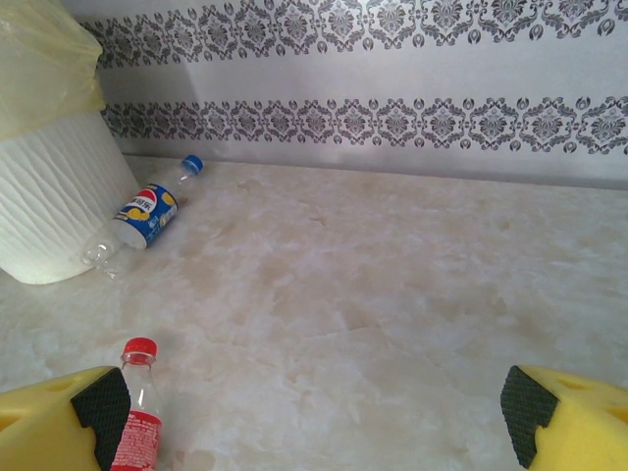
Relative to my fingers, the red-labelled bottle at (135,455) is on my left.
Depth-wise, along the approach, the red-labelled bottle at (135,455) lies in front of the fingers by 12.1 cm.
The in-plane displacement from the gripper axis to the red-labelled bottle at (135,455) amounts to 13.5 cm left and 20.1 cm down.
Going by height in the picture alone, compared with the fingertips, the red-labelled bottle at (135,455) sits lower.
